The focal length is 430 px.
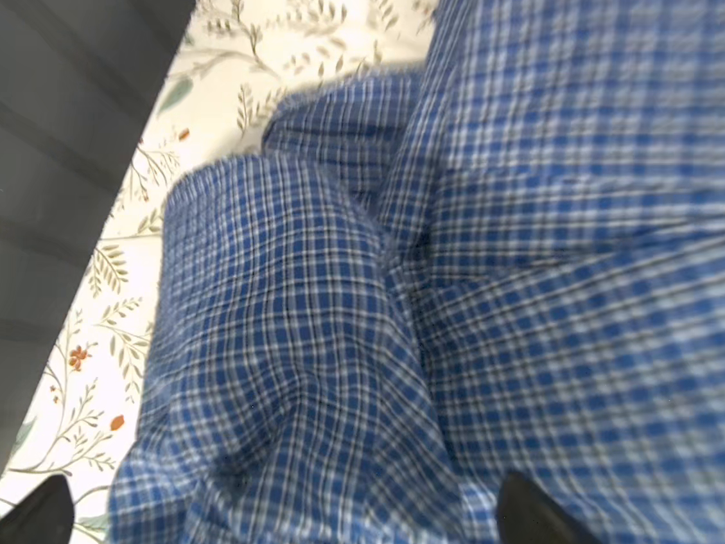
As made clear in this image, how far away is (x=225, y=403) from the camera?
132mm

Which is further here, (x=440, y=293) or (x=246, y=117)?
(x=246, y=117)

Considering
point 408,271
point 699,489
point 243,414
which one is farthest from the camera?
point 408,271

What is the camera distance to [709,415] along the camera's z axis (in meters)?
0.11

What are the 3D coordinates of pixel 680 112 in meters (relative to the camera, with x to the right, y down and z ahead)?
(0.074, -0.036, 0.118)

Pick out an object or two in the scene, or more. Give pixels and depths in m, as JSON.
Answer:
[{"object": "cloth", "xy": [534, 266], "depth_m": 0.132}]

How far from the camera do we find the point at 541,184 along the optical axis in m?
0.13

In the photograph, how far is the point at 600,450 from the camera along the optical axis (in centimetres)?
11.9

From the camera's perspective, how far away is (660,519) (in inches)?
4.64

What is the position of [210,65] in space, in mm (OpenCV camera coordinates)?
(-99, -125, 260)

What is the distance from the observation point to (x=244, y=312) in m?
0.14

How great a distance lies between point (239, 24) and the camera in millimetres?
264

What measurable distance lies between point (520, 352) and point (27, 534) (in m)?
0.12

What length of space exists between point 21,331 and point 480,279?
0.29 metres

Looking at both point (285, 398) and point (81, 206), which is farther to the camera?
point (81, 206)

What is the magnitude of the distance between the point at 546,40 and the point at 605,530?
0.406 feet

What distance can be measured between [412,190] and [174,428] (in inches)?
4.52

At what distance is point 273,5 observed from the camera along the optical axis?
0.859 feet
